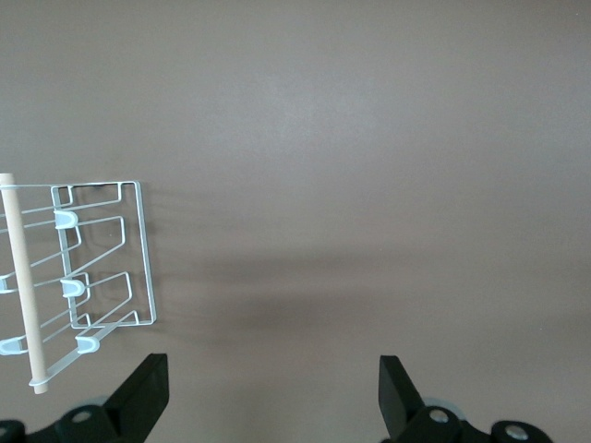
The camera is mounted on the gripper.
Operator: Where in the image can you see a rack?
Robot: column 102, row 269
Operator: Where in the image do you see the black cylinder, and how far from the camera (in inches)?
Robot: I can't find the black cylinder in this picture.
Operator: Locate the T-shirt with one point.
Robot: I don't see the T-shirt anywhere in the frame.
